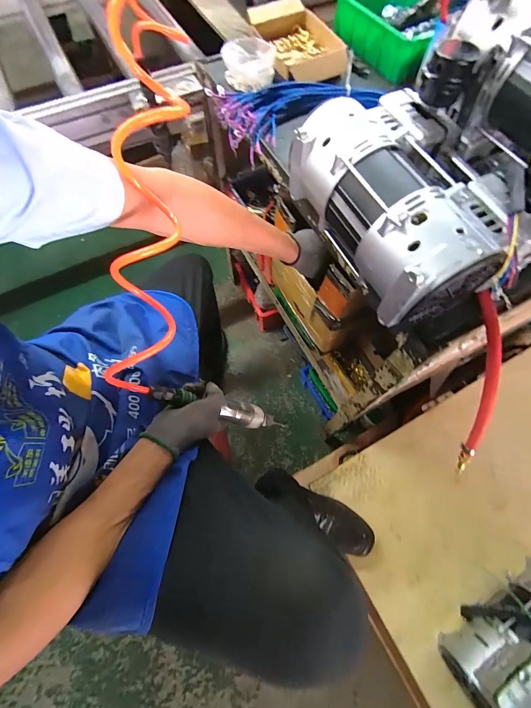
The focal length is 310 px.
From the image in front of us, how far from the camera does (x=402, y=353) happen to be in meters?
0.431

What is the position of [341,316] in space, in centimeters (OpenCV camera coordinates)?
(14.7, -7.3, 59.3)

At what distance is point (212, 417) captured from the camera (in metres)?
0.443

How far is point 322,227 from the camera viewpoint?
466 millimetres

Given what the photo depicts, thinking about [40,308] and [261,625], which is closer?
[261,625]

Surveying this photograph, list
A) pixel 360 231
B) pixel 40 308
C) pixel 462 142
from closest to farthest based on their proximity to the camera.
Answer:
pixel 360 231
pixel 462 142
pixel 40 308

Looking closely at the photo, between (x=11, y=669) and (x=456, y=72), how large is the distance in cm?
78.0

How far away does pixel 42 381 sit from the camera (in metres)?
0.386

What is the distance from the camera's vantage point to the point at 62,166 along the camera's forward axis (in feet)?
0.881

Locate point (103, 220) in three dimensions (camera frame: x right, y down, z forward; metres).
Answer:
(-0.169, -0.139, 0.319)

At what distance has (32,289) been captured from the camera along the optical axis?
132.8 centimetres

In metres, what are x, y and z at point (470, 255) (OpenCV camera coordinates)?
(0.204, -0.098, 0.304)

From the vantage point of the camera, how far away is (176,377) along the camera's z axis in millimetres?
527

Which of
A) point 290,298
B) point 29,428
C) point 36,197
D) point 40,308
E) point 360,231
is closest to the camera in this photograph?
point 36,197

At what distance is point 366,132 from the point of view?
1.227ft

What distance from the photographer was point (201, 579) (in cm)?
31.0

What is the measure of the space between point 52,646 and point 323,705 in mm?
784

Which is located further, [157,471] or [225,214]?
[225,214]

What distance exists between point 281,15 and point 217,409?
84.4 centimetres

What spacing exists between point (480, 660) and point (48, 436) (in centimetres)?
72.8

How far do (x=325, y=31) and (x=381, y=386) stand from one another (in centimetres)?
74.5

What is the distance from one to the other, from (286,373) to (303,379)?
8.2cm

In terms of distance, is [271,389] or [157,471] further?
[271,389]
